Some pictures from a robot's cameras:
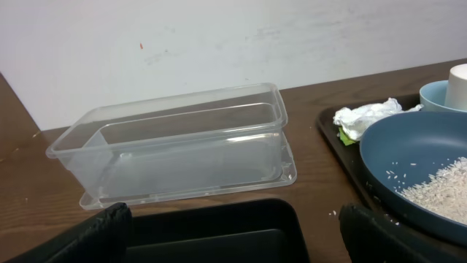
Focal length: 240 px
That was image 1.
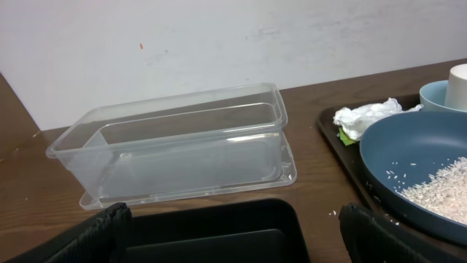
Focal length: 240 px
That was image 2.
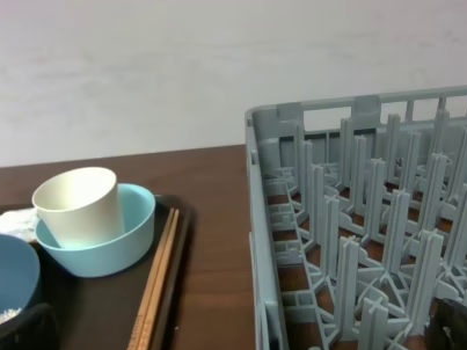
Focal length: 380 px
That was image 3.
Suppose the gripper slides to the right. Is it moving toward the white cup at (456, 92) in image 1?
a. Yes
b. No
a
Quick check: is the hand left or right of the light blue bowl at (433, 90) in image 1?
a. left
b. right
a
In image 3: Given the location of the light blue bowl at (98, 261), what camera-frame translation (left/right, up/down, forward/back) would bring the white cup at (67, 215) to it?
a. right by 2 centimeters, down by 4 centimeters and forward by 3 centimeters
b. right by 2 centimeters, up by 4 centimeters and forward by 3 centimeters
a
